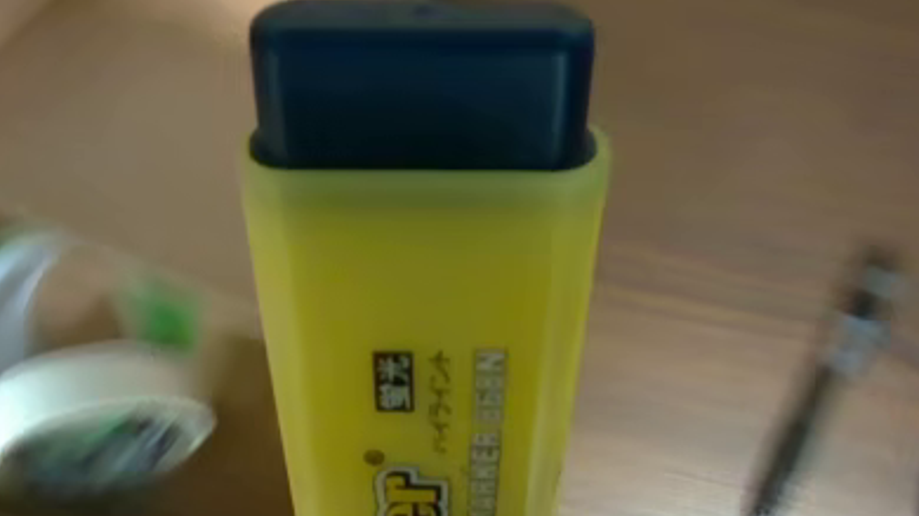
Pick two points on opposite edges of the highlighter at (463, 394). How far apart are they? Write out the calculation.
Physical span ≈ 2.6 cm
Opposite edges: (276, 394), (573, 394)
Apparent span = 573 − 276 = 297 px
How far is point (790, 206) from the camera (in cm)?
34.7
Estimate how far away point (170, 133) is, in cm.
28.8
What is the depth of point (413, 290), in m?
0.058
